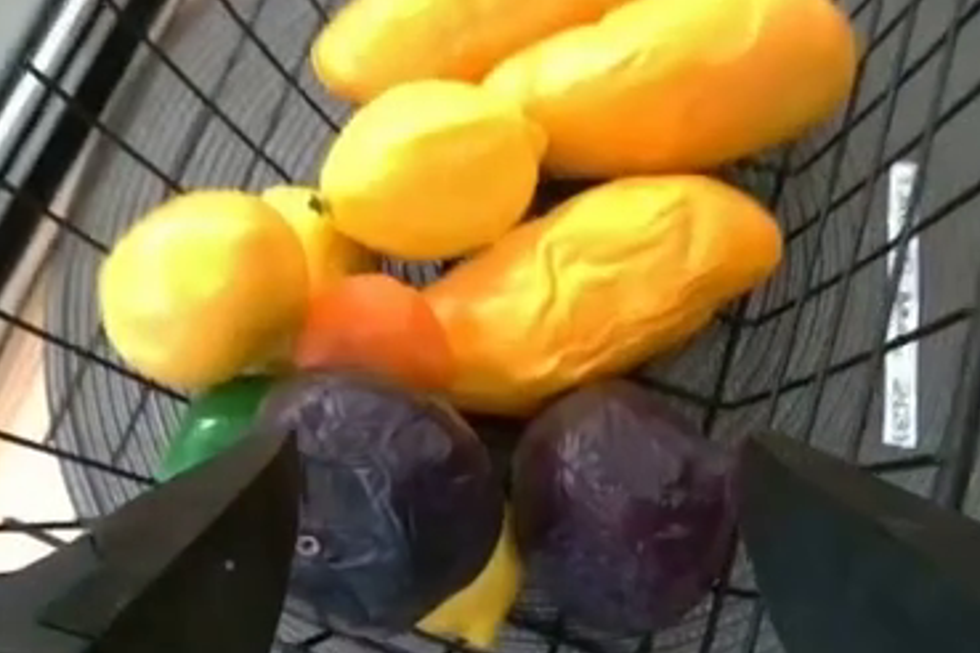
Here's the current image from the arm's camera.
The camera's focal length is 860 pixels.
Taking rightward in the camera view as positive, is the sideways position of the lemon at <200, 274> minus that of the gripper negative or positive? Negative
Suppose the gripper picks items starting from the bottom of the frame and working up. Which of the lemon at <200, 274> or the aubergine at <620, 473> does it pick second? The lemon
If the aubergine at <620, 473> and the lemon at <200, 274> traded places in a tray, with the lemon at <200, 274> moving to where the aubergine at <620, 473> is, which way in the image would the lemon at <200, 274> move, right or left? Right
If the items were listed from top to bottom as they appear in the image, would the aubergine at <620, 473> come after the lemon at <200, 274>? Yes
